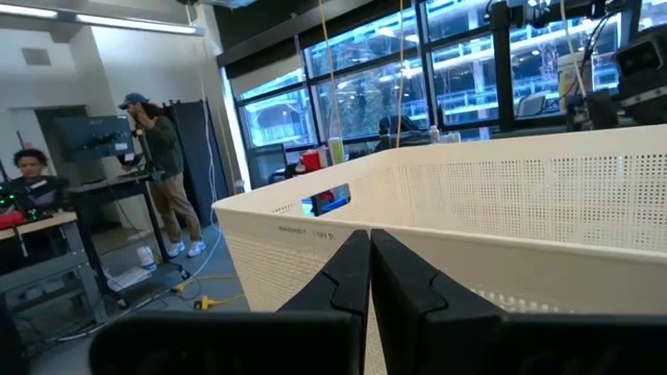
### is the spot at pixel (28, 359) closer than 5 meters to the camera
Yes

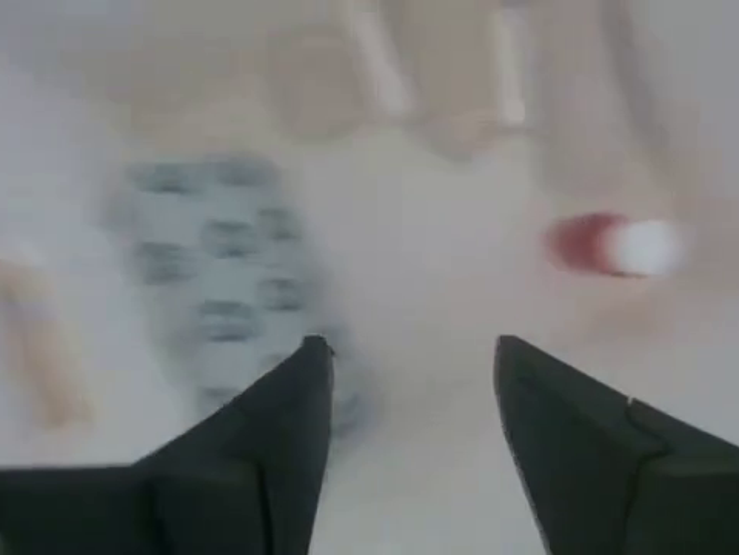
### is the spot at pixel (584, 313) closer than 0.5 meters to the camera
Yes

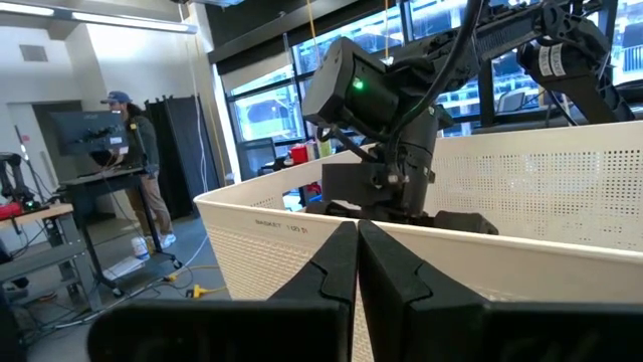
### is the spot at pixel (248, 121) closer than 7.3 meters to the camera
Yes

